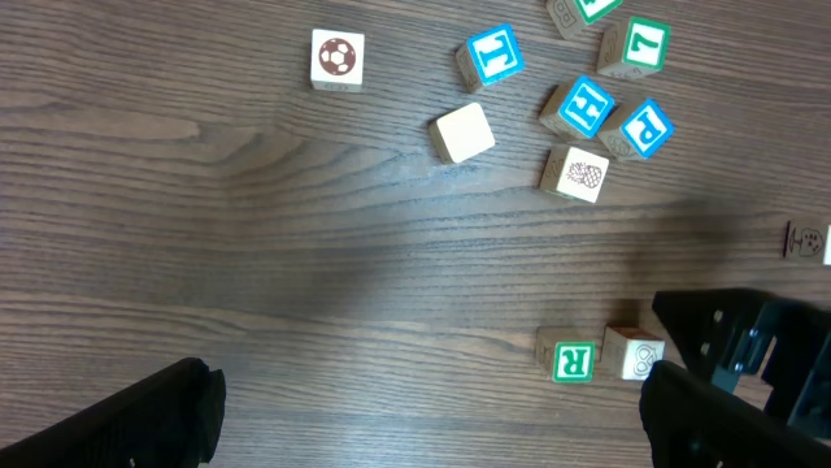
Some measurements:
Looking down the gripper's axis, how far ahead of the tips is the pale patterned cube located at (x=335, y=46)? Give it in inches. 7.9
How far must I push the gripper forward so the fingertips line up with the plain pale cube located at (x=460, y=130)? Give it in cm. 19.5
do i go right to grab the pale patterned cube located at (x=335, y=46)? No.
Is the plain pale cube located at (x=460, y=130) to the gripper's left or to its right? right
